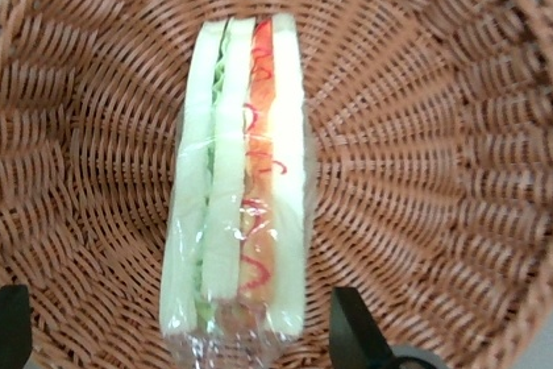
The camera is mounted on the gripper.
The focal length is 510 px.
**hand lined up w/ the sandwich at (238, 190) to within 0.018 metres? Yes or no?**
No

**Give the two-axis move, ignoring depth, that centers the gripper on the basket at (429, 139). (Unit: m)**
0.123 metres right / 0.030 metres up

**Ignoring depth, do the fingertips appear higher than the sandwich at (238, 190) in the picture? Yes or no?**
No

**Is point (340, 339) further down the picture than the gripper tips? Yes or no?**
Yes

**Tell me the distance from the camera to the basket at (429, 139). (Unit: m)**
0.270 metres

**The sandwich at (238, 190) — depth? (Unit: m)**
0.189 metres

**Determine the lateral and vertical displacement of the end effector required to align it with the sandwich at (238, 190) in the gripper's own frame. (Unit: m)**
0.019 metres right / 0.026 metres up

